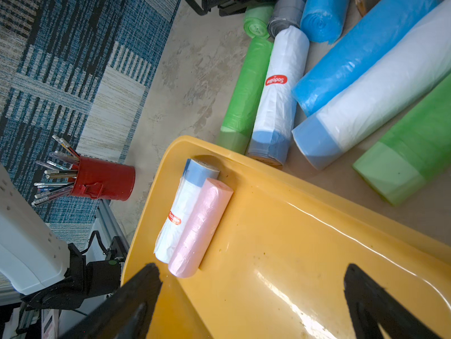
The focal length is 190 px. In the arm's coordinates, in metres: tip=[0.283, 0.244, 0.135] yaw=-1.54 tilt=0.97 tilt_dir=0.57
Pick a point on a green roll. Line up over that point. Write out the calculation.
Green roll: at (238, 121)
Where the gripper would land: (325, 257)
Error right in the image: about -0.087 m
Error up in the image: about 0.155 m
Image right, in the arm's axes = (cos(yaw), sin(yaw)) = (cos(-1.54), sin(-1.54)) = (0.031, -1.000)
Image up, in the arm's axes = (-sin(yaw), cos(yaw)) = (1.000, 0.031)
Move = error right * image right + error up * image up = -0.087 * (0.031, -1.000) + 0.155 * (1.000, 0.031) = (0.152, 0.092) m
Target = tip + move = (0.283, 0.244) + (0.152, 0.092) = (0.435, 0.336) m
Length of the move = sqrt(0.152^2 + 0.092^2) = 0.178 m
Lined up already (within 0.02 m)? 0.178 >= 0.02, so no
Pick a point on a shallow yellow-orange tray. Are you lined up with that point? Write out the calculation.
Shallow yellow-orange tray: at (265, 288)
Where the gripper would land: (325, 257)
Error right in the image: about -0.073 m
Error up in the image: about -0.035 m
Image right, in the arm's axes = (cos(yaw), sin(yaw)) = (cos(-1.54), sin(-1.54)) = (0.031, -1.000)
Image up, in the arm's axes = (-sin(yaw), cos(yaw)) = (1.000, 0.031)
Move = error right * image right + error up * image up = -0.073 * (0.031, -1.000) + (-0.035) * (1.000, 0.031) = (-0.037, 0.072) m
Target = tip + move = (0.283, 0.244) + (-0.037, 0.072) = (0.246, 0.316) m
Length of the move = sqrt((-0.037)^2 + 0.072^2) = 0.081 m
Lined up (within 0.02 m)? 0.081 >= 0.02, so no
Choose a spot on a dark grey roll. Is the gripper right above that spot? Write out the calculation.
Dark grey roll: at (291, 19)
Where the gripper would land: (325, 257)
Error right in the image: about 0.001 m
Error up in the image: about 0.254 m
Image right, in the arm's axes = (cos(yaw), sin(yaw)) = (cos(-1.54), sin(-1.54)) = (0.031, -1.000)
Image up, in the arm's axes = (-sin(yaw), cos(yaw)) = (1.000, 0.031)
Move = error right * image right + error up * image up = 0.001 * (0.031, -1.000) + 0.254 * (1.000, 0.031) = (0.254, 0.007) m
Target = tip + move = (0.283, 0.244) + (0.254, 0.007) = (0.537, 0.251) m
Length of the move = sqrt(0.254^2 + 0.007^2) = 0.254 m
Lined up (within 0.02 m)? 0.254 >= 0.02, so no
